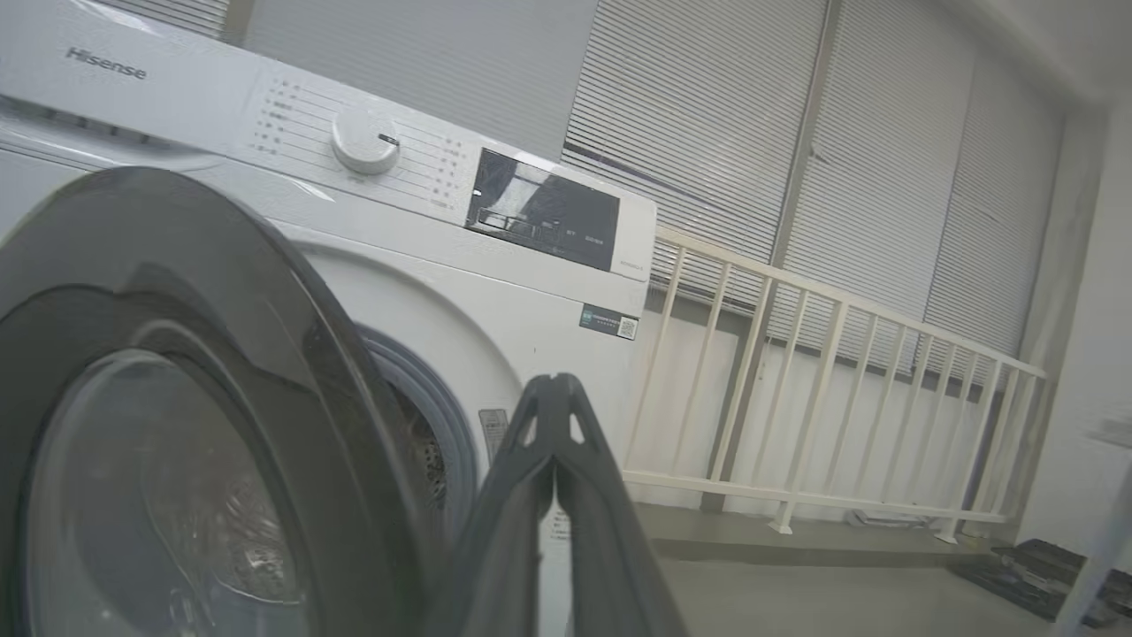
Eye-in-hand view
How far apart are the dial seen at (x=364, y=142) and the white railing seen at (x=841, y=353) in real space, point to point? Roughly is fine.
64 inches.
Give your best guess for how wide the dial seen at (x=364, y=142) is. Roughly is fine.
2 inches.
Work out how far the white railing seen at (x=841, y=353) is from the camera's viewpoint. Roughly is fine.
59 inches.
